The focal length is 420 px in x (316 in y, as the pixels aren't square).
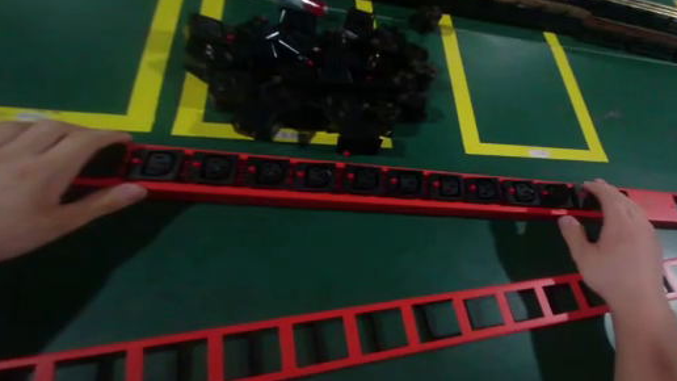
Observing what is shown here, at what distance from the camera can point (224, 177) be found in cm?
35.7

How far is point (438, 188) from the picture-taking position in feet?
1.200

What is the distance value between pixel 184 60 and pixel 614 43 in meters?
0.591

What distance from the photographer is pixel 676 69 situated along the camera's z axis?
58.3 cm

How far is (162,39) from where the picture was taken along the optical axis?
469mm

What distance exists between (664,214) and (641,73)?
14.50 inches

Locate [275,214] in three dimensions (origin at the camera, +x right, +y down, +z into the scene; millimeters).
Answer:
(-46, 26, 362)

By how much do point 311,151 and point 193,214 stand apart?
127 millimetres

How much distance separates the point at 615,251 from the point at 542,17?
477 millimetres

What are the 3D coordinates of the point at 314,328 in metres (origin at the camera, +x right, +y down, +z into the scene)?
(-0.014, 0.142, 0.333)

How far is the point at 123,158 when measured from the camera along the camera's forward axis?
14.08 inches

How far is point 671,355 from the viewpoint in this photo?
267 mm

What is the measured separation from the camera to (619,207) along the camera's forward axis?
318 millimetres

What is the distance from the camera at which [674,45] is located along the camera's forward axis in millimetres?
567

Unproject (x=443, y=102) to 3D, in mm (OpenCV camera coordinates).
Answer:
(125, -137, 470)

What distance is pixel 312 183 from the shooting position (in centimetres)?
36.3
